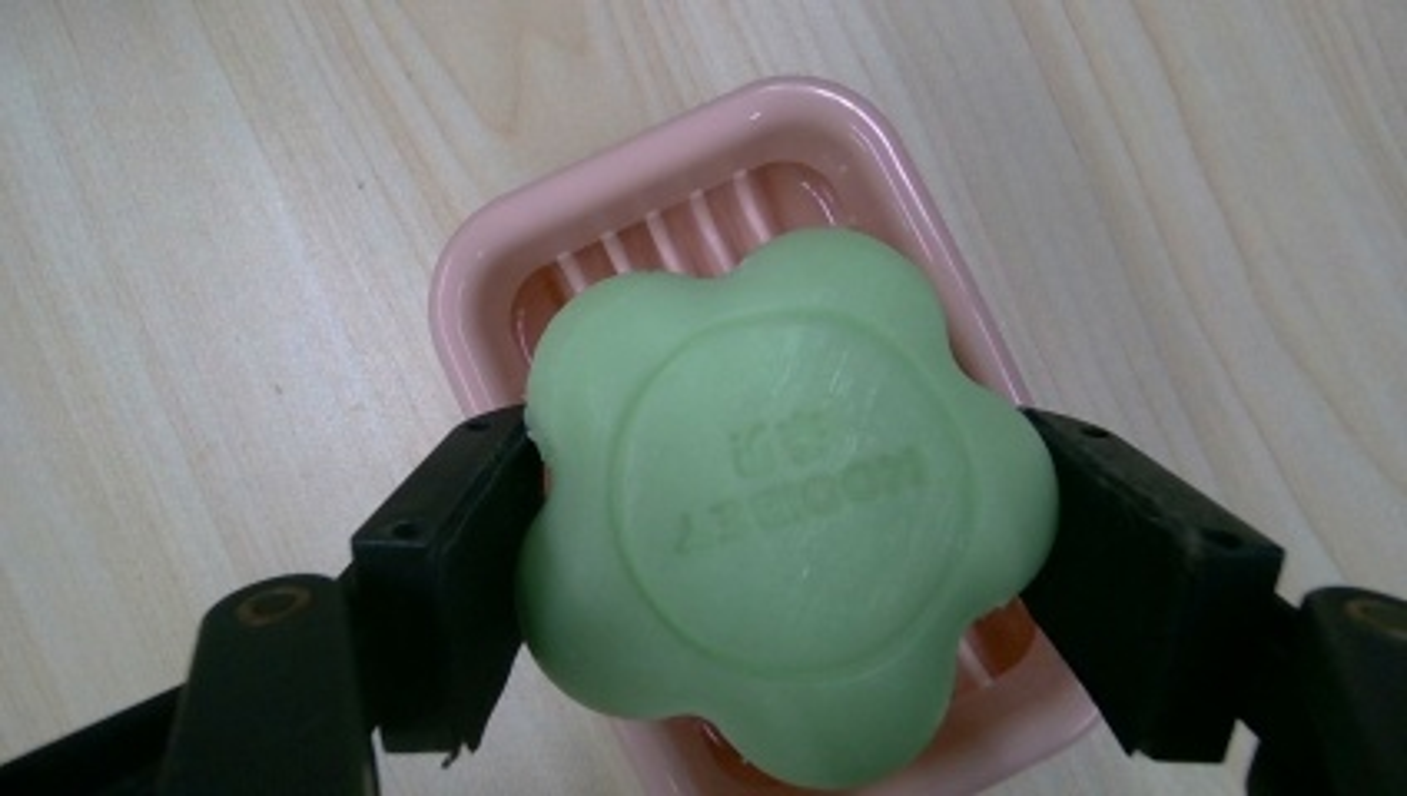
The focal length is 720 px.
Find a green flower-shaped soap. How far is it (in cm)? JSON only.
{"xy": [798, 515], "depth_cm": 7.1}
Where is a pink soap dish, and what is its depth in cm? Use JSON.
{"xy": [778, 160], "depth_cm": 12.4}
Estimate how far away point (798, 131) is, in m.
0.121
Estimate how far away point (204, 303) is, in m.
0.151
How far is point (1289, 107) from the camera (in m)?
0.155
